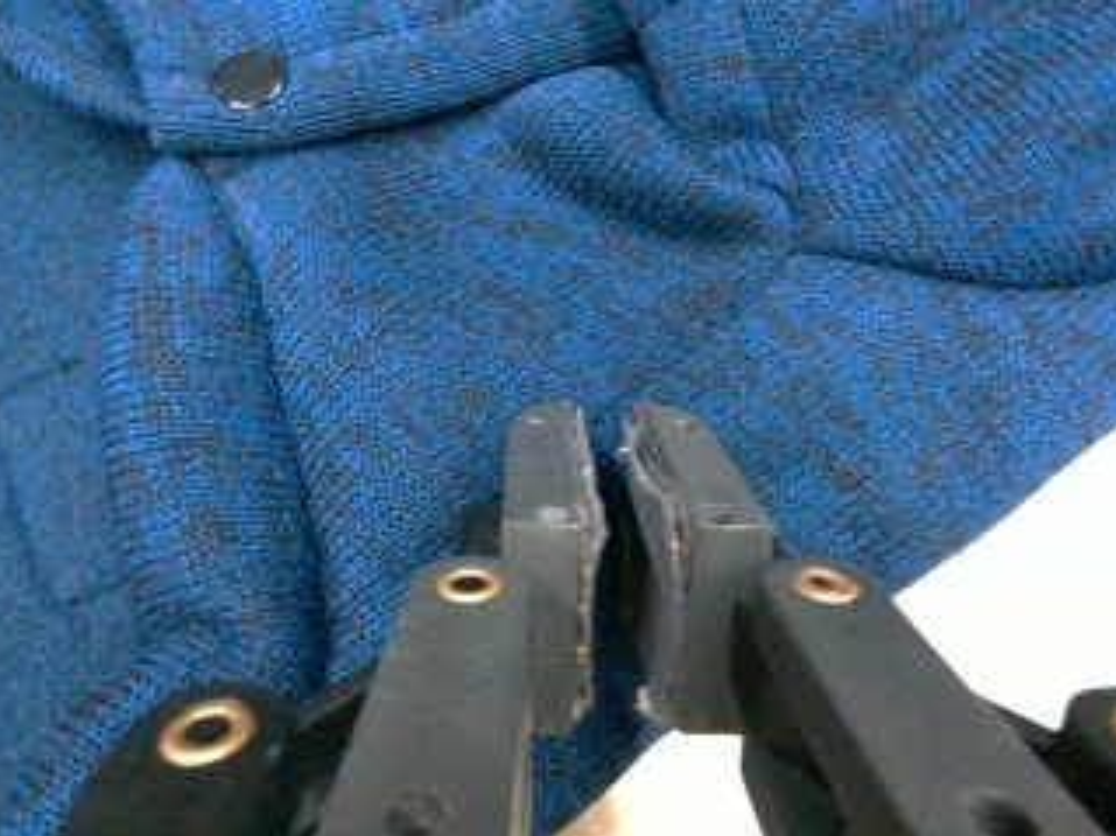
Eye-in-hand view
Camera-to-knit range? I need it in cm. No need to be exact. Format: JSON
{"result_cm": 15}
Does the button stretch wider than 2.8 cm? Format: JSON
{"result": false}
